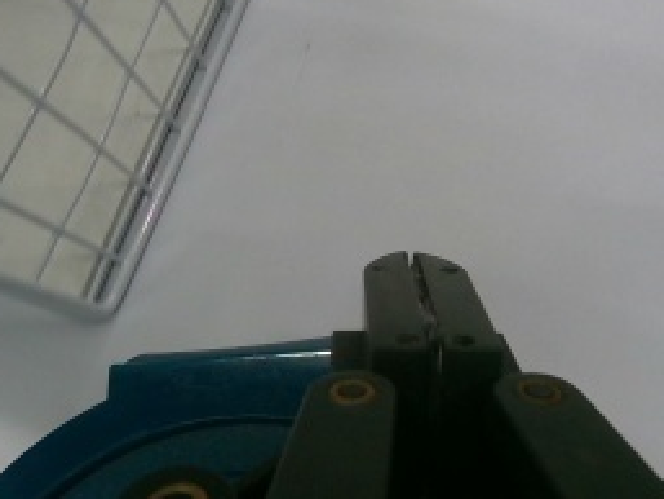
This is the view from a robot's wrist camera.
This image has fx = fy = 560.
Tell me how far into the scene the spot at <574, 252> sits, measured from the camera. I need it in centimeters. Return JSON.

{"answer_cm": 17.0}

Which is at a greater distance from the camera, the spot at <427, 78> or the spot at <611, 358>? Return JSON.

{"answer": "spot at <427, 78>"}

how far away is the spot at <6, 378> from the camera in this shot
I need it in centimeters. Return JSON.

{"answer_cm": 19.4}

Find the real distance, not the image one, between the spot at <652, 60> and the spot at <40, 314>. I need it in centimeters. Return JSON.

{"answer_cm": 22.5}

